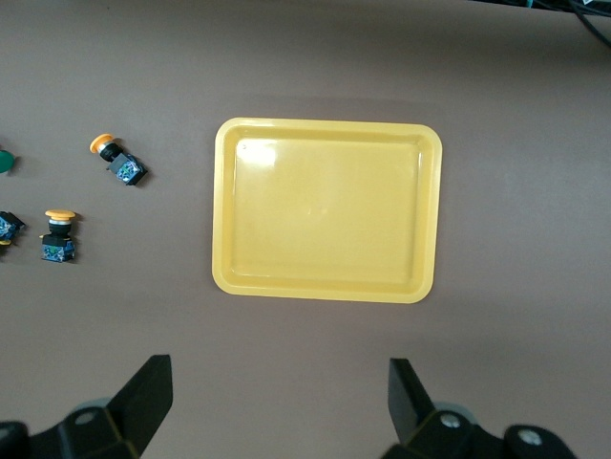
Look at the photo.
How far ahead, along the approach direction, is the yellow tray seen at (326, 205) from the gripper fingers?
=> It's 42.0 cm.
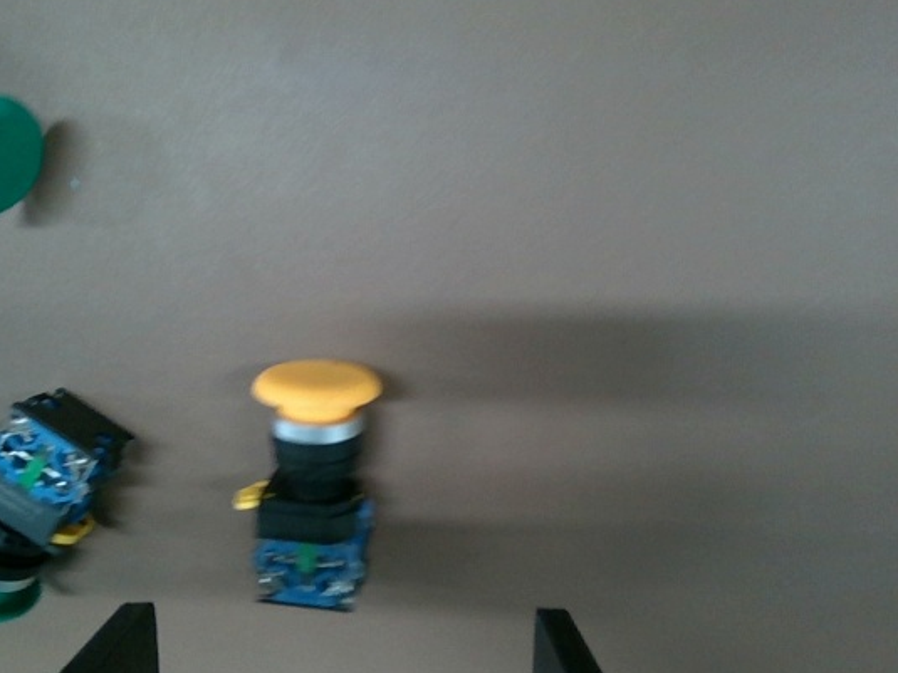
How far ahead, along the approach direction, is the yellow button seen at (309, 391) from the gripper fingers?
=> It's 4.0 cm.
